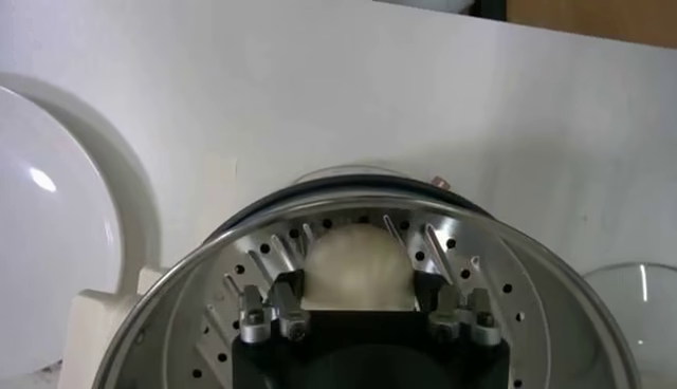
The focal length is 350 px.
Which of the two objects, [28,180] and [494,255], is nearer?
[494,255]

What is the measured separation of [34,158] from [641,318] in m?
0.69

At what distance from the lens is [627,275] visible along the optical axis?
0.40 m

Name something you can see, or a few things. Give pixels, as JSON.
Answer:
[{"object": "creamy-white baozi", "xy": [358, 259]}]

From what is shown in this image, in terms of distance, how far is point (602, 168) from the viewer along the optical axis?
1.256 feet

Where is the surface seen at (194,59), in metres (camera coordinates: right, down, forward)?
(-0.149, -0.139, 0.349)

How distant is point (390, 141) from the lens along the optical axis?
0.37 meters

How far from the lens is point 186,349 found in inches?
9.61

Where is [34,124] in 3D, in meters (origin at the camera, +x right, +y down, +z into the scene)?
(-0.301, -0.073, 0.339)

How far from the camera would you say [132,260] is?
383mm

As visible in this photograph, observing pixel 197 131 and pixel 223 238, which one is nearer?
pixel 223 238

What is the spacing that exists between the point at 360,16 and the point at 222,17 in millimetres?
136

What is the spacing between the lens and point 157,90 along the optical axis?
0.35 meters

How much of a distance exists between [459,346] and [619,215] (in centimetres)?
36.2

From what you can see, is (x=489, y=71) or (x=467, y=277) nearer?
(x=467, y=277)

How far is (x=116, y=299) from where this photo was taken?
0.19 m

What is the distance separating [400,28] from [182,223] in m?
0.31

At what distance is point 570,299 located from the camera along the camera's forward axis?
0.18m
